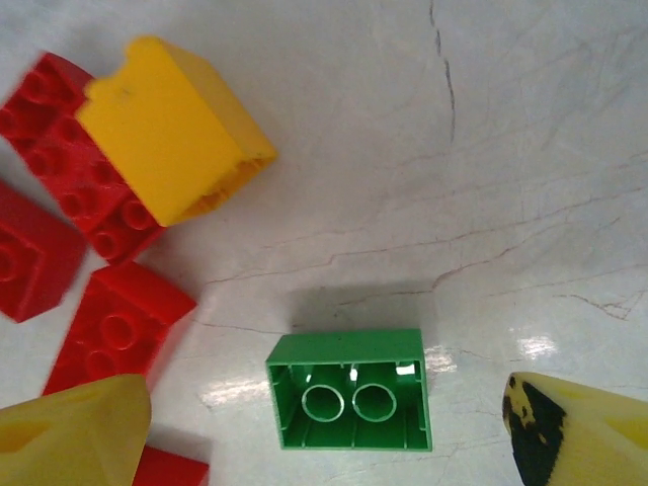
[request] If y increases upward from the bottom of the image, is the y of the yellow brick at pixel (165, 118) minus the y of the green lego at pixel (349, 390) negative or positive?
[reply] positive
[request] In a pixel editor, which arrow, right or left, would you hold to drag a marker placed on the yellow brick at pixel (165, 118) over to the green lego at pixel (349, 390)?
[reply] right
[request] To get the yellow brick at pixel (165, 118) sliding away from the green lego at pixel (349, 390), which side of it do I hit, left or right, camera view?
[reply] right
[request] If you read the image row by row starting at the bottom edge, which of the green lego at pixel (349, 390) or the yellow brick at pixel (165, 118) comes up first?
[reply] the green lego
